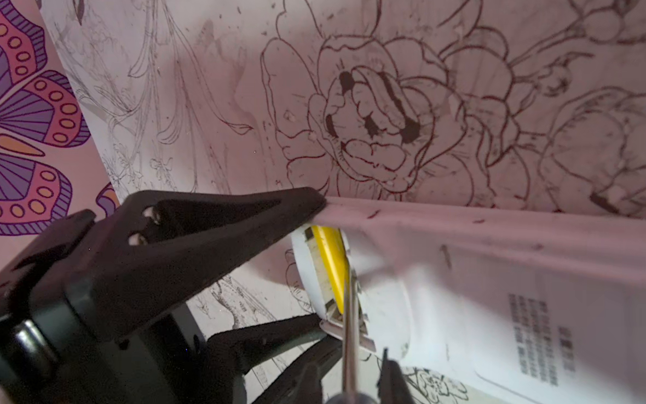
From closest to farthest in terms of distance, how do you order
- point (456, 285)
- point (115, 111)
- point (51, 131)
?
point (456, 285)
point (115, 111)
point (51, 131)

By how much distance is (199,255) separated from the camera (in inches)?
4.77

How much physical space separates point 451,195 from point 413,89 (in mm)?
34

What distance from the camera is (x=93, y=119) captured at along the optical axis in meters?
0.361

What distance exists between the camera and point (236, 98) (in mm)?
179

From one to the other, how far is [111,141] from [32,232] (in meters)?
0.159

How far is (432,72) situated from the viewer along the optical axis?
0.337 feet

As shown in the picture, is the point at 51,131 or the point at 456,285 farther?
the point at 51,131

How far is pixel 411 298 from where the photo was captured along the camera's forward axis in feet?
0.390

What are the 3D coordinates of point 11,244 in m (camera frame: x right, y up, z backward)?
(-0.317, -0.038, -0.409)

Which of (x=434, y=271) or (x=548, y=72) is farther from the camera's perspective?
(x=434, y=271)

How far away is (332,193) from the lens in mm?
156

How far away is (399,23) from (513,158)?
1.90 inches

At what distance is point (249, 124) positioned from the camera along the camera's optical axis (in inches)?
7.08

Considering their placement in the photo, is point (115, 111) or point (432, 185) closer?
point (432, 185)

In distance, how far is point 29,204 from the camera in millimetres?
417

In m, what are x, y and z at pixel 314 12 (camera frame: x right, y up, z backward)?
(-0.003, 0.062, -0.125)

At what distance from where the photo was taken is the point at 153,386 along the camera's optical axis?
136 mm

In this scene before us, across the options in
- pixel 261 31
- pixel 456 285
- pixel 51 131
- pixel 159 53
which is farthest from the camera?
pixel 51 131

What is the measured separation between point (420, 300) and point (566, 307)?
0.042 metres

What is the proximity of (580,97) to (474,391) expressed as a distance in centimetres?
10.8

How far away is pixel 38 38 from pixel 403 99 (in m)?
0.469

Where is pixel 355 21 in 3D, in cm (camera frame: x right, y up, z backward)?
(1.1, 5.4, -11.5)
